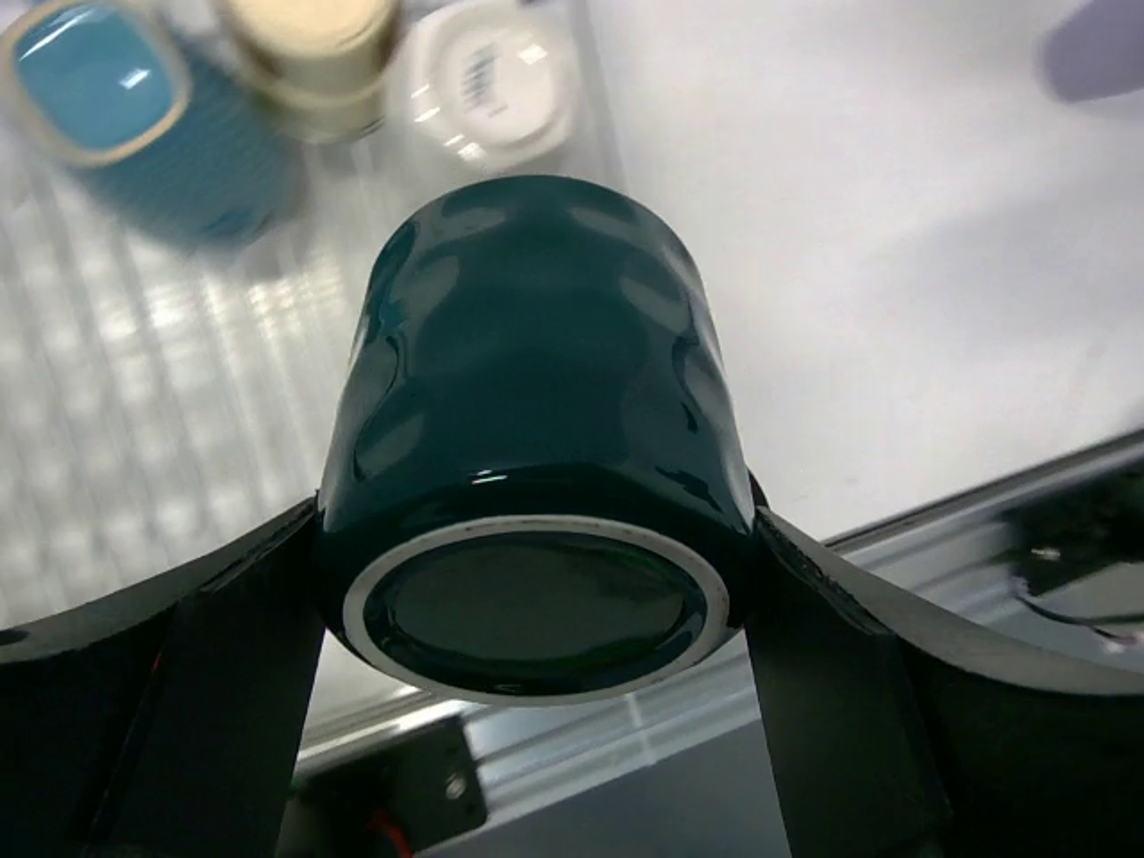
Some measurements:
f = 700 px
**open gripper how much for the dark teal mug seen at (538, 508)?**
approx. 7.1 cm

**What is the true length of the dark teal mug seen at (538, 508), not its size in pixels?**
approx. 10.7 cm

**What's the depth to the dark teal mug seen at (538, 508)?**
approx. 10.0 cm

**Q: distance between the dark teal mug seen at (538, 508) and the light blue mug seen at (165, 138)?**
approx. 21.2 cm

